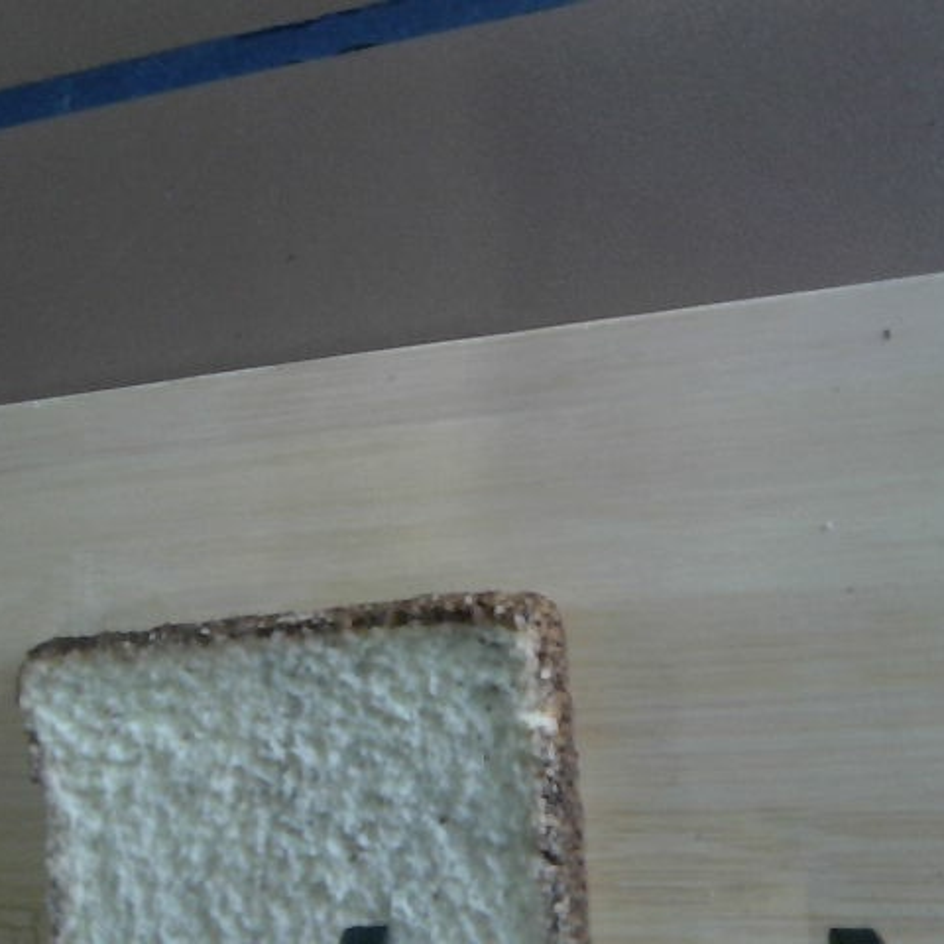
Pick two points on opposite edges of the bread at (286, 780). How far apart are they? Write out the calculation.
True size ≈ 11.0 cm
Edges: (46, 793), (575, 765)
Apparent size = √((575 - 46)² + (793 - 765)²) = 530 px
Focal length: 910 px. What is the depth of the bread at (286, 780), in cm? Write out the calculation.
Distance = focal length · true size / apparent size = 910 · 11.0 / 530 = 18.9 cm
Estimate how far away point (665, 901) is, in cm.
17.0
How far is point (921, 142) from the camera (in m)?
0.18
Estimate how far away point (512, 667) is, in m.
0.17
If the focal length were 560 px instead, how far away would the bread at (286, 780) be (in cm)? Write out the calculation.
Distance = focal length · true size / apparent size = 560 · 11.0 / 530 = 11.6 cm
